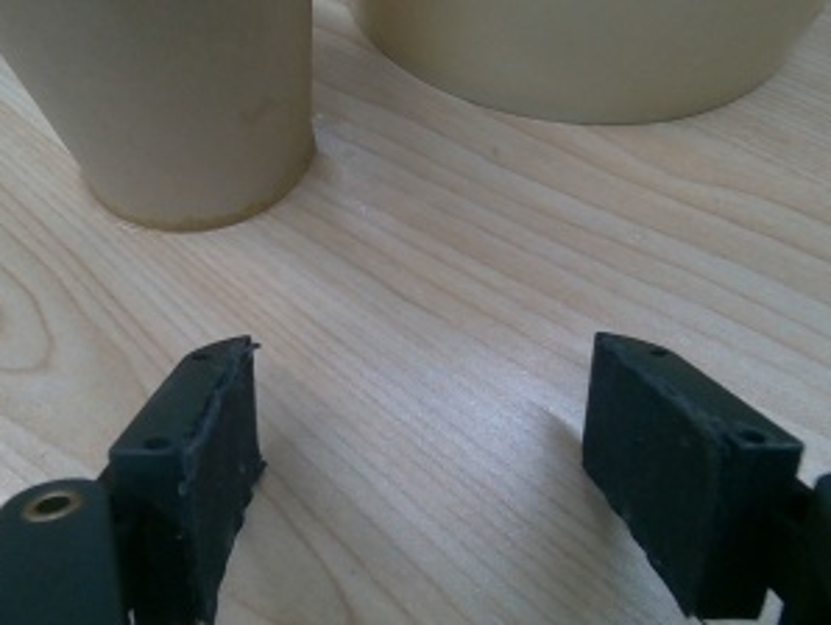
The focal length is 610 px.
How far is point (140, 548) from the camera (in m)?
0.06
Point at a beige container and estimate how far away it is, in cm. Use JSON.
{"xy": [586, 62], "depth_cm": 13.8}
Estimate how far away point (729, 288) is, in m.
0.13
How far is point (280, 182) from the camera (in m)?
0.14
